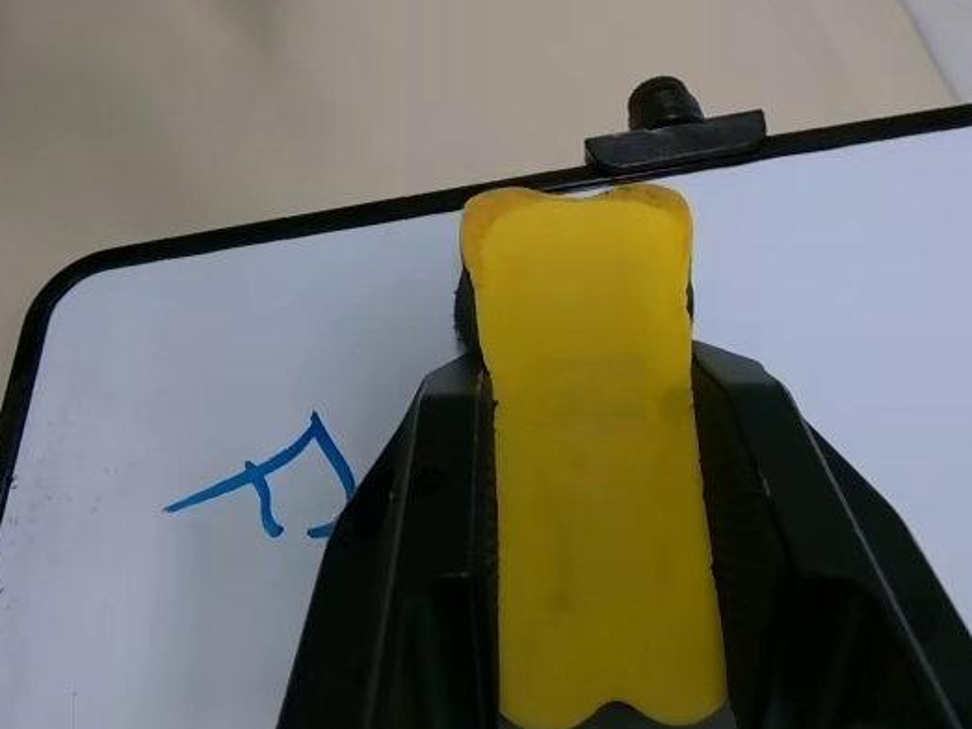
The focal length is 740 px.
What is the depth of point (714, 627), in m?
0.078
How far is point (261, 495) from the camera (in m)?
0.112
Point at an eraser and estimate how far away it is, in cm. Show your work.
Location: (590, 477)
Endpoints: (574, 198), (611, 701)
Span in the image = sqrt((611 - 574)**2 + (701 - 198)**2) = 504 px
True span ~ 5.9 cm
Depth = focal length * true span / span in the image = 740 * 5.9 / 504 = 8.7 cm
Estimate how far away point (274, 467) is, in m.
0.114
